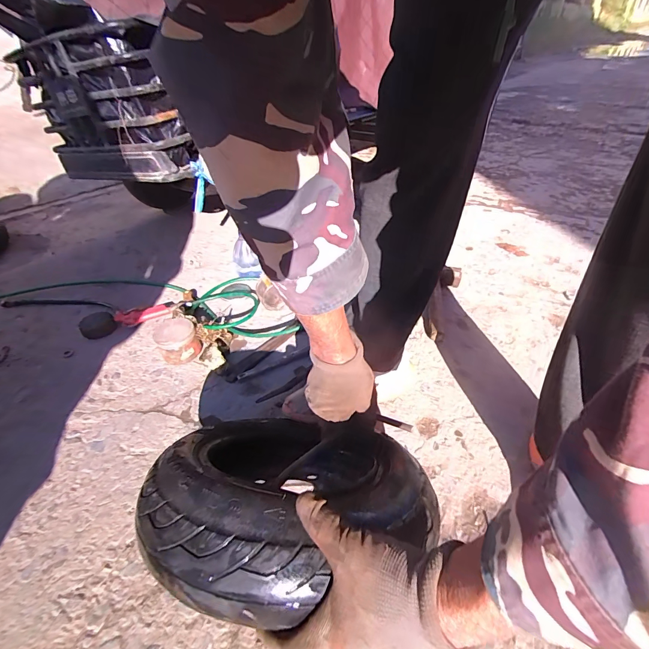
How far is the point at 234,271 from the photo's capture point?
109.7 centimetres

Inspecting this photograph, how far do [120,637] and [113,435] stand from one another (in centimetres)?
30.0

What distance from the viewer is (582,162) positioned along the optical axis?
187.2cm

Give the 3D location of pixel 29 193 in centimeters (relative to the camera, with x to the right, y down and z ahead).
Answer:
(-122.4, -54.3, 146.6)

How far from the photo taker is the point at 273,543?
0.280m

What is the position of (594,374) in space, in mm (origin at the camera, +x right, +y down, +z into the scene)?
(315, 58, 412)

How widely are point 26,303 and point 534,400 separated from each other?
122.6cm

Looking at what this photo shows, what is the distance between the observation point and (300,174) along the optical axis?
0.897ft

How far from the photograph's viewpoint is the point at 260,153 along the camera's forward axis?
25.5 centimetres

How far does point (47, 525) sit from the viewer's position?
0.507 meters

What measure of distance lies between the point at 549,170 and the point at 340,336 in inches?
76.51

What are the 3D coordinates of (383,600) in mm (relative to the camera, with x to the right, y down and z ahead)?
(39, 181, 232)

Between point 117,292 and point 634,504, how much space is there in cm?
120.3

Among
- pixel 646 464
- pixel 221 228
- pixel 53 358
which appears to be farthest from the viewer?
pixel 221 228

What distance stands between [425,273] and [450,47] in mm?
264

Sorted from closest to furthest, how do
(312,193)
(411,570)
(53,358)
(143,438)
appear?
(411,570) < (312,193) < (143,438) < (53,358)

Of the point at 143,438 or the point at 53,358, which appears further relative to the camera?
the point at 53,358

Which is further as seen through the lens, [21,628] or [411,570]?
[21,628]

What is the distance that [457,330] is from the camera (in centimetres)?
84.3

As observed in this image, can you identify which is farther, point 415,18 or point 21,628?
point 21,628

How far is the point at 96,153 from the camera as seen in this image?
0.886 meters

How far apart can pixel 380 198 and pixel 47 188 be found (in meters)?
1.698

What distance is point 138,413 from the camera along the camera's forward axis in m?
0.659
